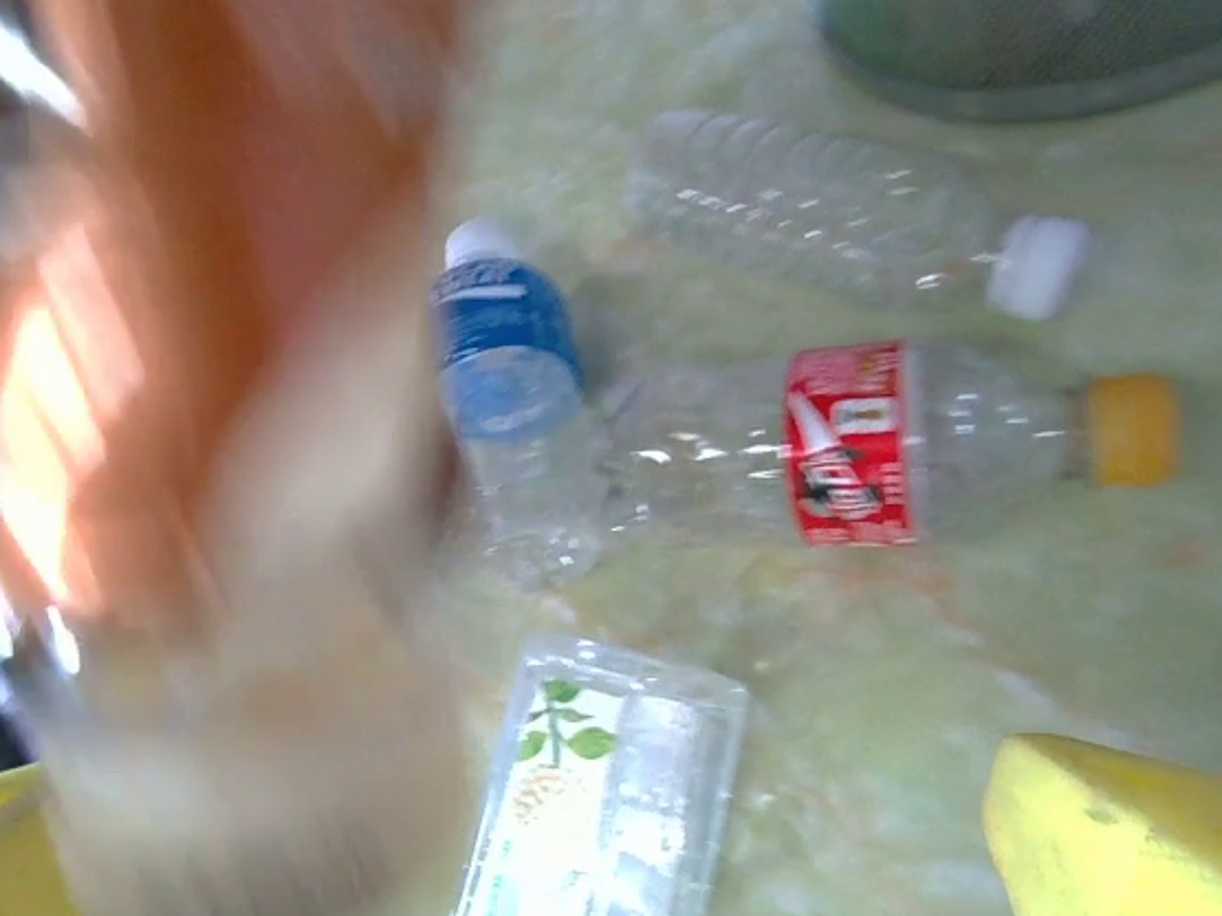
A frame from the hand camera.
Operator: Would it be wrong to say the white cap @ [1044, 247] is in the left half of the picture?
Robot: Yes.
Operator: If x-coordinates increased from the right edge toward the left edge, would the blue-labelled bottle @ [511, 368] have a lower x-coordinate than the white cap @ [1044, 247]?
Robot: No.
